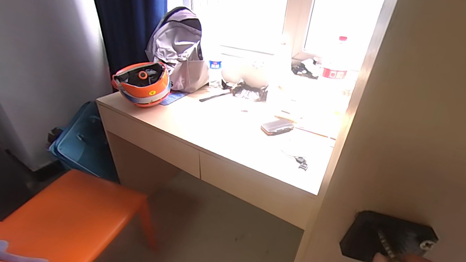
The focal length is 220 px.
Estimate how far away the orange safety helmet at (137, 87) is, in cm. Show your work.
Endpoints: (111, 83), (170, 83)
Real span ≈ 26.7 cm
Apparent span = 170 - 111 = 59 px
Depth = focal length * real span / apparent span = 220 * 26.7 / 59 = 99.6 cm
